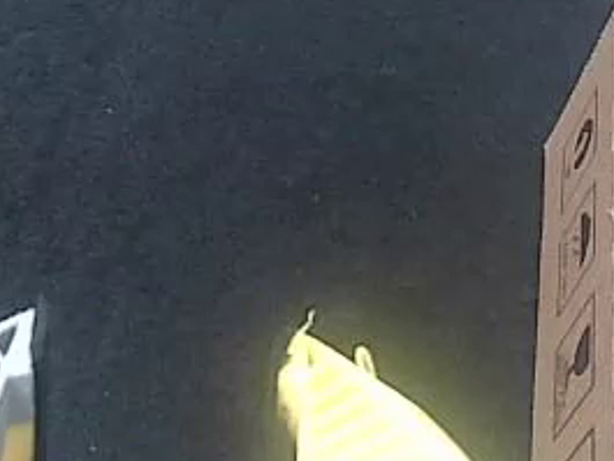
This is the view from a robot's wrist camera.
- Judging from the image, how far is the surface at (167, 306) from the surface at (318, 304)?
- 3.8 centimetres
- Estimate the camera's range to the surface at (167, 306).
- 25.6 centimetres
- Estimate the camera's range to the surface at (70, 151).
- 27.9 centimetres
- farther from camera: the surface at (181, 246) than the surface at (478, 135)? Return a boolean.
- false
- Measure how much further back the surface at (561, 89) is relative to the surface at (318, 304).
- 6.8 centimetres
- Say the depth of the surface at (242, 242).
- 27.3 centimetres
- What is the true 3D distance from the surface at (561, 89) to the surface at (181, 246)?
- 13.6 centimetres
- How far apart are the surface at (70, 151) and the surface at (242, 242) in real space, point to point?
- 5.3 centimetres
